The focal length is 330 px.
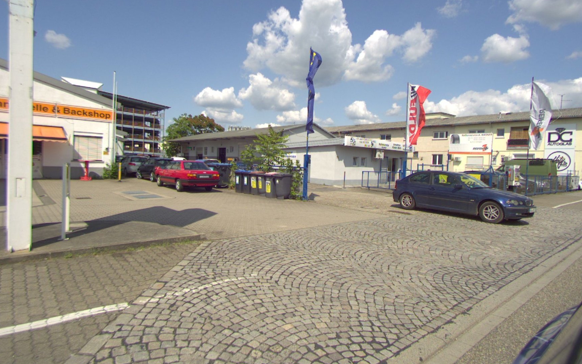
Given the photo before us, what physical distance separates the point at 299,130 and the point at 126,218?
1576 inches

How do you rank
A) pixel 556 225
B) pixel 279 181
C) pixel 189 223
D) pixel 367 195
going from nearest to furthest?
1. pixel 189 223
2. pixel 556 225
3. pixel 279 181
4. pixel 367 195

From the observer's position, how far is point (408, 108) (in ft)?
61.5

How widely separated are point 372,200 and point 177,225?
9.60 meters

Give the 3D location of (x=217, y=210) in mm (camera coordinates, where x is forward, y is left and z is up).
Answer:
(9985, 2214, -808)

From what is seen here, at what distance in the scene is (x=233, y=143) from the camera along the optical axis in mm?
54365

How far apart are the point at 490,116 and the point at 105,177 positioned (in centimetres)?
4412

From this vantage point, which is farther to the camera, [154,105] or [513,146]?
[154,105]

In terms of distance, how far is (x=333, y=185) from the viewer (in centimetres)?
2266

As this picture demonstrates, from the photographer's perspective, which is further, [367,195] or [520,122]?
[520,122]

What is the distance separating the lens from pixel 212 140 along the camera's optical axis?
59.6m

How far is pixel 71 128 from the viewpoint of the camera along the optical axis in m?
18.4

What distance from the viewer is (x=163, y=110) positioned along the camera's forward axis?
77.5 m

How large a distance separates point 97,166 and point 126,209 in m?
12.3

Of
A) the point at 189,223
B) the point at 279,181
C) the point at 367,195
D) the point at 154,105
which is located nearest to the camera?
the point at 189,223

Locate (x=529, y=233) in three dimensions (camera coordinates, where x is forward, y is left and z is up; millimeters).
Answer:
(8486, -5845, -1206)

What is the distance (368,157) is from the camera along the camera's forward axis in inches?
989

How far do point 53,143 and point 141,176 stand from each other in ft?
16.7

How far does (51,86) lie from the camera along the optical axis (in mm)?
17594

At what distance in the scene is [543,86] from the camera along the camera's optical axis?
19.4 metres

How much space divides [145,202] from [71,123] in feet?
36.4

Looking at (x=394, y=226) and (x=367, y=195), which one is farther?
(x=367, y=195)

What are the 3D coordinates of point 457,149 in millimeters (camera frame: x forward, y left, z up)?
(17021, -8322, 1585)
